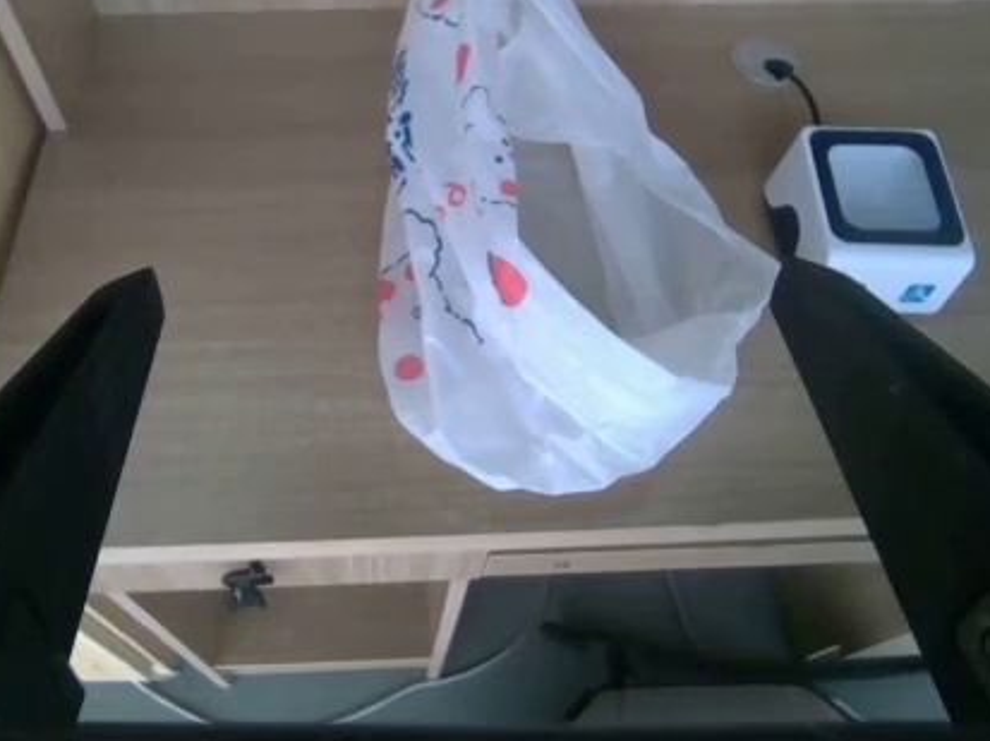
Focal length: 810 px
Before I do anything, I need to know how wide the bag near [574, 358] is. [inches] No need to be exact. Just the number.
10
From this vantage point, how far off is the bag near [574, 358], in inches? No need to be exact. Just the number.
15
